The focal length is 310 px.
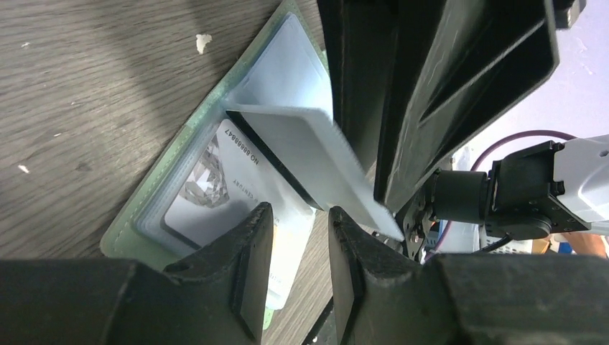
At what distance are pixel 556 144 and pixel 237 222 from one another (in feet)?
1.03

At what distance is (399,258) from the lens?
0.08m

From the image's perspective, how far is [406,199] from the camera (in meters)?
0.12

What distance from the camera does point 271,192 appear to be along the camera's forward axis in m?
0.16

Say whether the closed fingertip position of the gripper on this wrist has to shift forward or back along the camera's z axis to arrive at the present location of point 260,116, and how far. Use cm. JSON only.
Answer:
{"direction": "back", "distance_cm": 2.2}

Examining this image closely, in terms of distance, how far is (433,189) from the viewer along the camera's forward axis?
1.202 ft

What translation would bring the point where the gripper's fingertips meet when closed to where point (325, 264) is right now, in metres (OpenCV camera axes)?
(0.018, 0.047, 0.076)

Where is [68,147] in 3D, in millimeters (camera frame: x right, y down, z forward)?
(-78, -9, 101)

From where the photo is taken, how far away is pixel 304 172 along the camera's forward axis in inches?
5.87

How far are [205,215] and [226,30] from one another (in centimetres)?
8.8

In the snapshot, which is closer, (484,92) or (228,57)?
(484,92)

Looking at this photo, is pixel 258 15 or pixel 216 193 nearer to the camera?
pixel 216 193

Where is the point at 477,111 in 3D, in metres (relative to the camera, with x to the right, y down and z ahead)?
(0.067, -0.024, 0.118)

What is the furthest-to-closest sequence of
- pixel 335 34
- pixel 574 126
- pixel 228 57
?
pixel 574 126 > pixel 228 57 > pixel 335 34

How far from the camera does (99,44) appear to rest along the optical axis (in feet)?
0.35

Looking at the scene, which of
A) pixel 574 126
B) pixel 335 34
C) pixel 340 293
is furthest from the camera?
pixel 574 126

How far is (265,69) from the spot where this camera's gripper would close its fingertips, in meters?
0.07

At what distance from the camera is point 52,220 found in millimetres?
99

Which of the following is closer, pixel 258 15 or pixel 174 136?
pixel 174 136

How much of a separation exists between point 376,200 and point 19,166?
0.12 m

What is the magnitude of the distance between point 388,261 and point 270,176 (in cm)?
9.5

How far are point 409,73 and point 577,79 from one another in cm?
58.4

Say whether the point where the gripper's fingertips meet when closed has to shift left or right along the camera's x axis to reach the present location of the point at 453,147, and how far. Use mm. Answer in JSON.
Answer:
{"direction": "right", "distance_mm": 60}

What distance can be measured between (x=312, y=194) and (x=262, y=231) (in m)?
0.06

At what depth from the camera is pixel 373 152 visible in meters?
0.14

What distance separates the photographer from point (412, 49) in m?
0.09

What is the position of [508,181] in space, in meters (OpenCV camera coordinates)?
(0.211, 0.007, 0.317)
